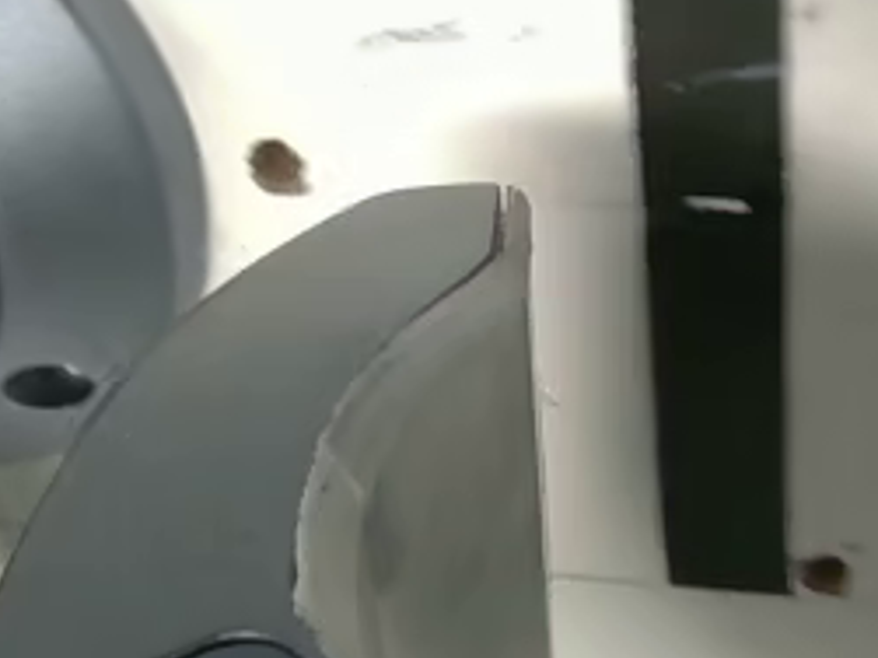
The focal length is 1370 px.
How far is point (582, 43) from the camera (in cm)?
17.6
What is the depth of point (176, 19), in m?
0.188
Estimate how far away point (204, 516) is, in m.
0.083
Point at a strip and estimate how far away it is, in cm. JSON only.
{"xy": [704, 47], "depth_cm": 17.2}
